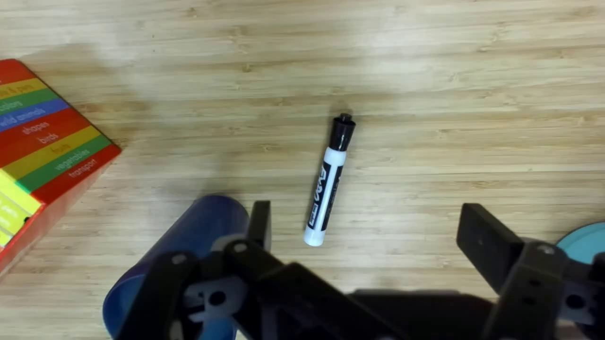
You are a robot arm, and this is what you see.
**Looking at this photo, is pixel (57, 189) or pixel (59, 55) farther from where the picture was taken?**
Pixel (59, 55)

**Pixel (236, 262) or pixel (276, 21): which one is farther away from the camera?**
Pixel (276, 21)

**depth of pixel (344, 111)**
28 centimeters

